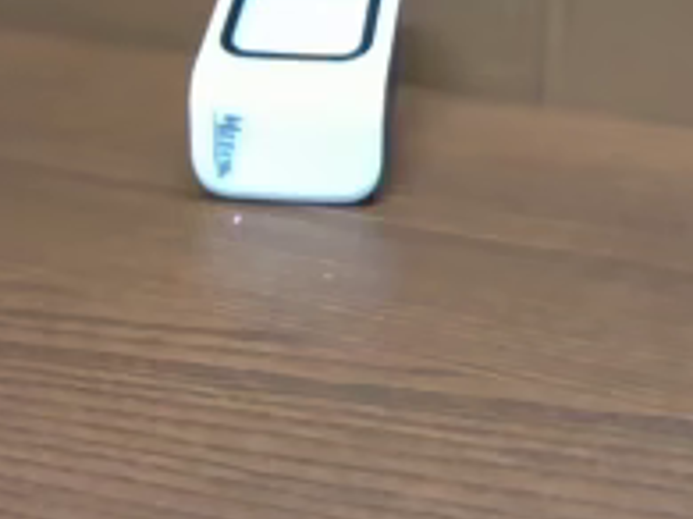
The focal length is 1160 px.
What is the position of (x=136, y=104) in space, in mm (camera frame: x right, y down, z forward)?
(-115, -88, 658)

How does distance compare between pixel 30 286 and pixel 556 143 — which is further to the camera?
pixel 556 143

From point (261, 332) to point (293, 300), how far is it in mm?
25

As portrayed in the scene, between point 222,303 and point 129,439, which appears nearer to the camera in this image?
point 129,439

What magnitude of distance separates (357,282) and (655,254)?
13.2cm

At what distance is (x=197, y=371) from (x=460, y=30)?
0.960 feet

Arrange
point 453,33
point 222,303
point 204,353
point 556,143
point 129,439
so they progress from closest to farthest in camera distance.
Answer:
point 129,439, point 204,353, point 222,303, point 556,143, point 453,33

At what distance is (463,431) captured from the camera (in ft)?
1.318

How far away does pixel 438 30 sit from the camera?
0.651 metres

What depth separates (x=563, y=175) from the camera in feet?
1.858

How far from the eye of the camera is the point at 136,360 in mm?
445

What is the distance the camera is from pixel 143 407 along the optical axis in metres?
0.421

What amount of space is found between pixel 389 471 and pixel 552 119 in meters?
0.298

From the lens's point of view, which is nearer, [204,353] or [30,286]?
[204,353]

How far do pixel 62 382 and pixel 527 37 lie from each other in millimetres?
326

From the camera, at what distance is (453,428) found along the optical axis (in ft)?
1.325

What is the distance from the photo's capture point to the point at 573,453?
1.280 feet

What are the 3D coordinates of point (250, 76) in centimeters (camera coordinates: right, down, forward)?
(-4.2, -8.4, 52.7)

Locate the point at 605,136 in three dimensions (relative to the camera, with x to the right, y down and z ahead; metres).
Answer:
(0.141, -0.066, 0.608)

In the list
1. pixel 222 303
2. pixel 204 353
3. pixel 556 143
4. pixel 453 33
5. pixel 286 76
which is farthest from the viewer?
pixel 453 33

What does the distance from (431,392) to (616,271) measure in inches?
4.53

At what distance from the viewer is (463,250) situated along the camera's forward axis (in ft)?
1.662

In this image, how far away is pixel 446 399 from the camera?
418 millimetres
